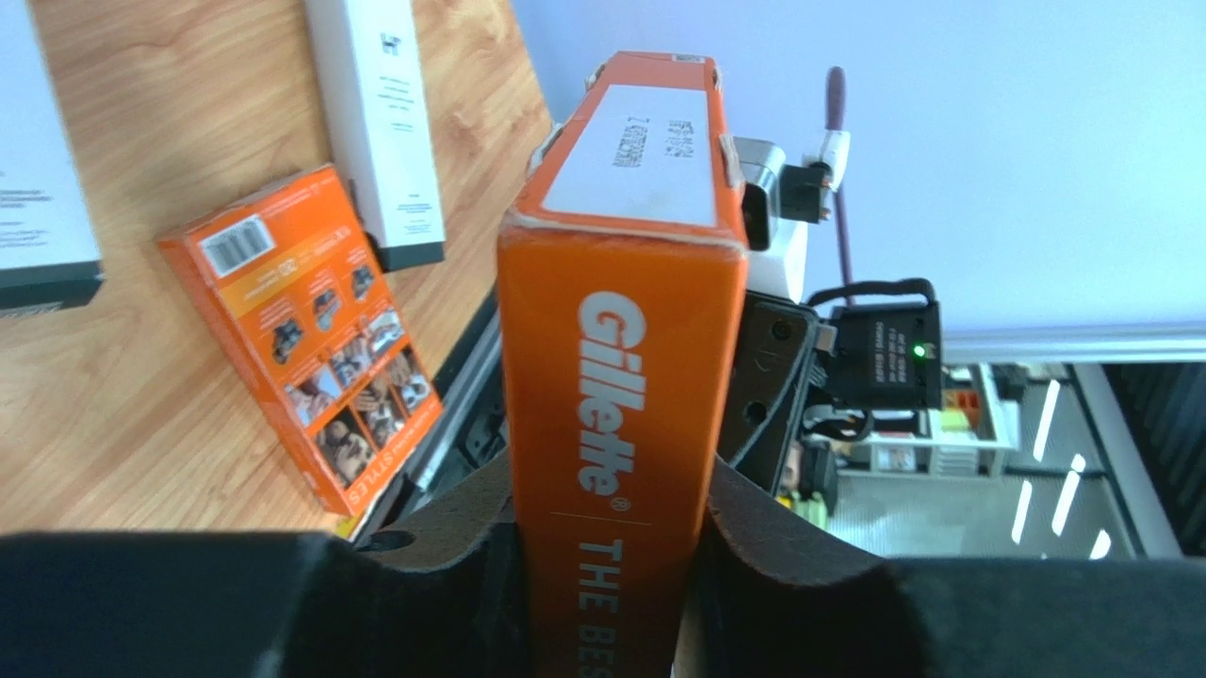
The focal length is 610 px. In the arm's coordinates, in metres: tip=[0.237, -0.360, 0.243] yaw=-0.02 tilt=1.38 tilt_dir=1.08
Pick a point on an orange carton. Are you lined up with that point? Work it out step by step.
Orange carton: at (274, 265)
Where the gripper would land if it went straight down: (65, 432)
Error right in the image ~ 0.061 m
Error up in the image ~ 0.085 m
Image right, in the arm's axes = (cos(yaw), sin(yaw)) = (cos(-0.02), sin(-0.02)) = (1.000, -0.020)
Image up, in the arm's axes = (-sin(yaw), cos(yaw)) = (0.020, 1.000)
Move = error right * image right + error up * image up = 0.061 * (1.000, -0.020) + 0.085 * (0.020, 1.000) = (0.063, 0.084) m
Goal = tip + move = (0.237, -0.360) + (0.063, 0.084) = (0.300, -0.276) m
Length of the move = sqrt(0.063**2 + 0.084**2) = 0.105 m
Lined up (within 0.02 m)? 0.105 >= 0.02, so no
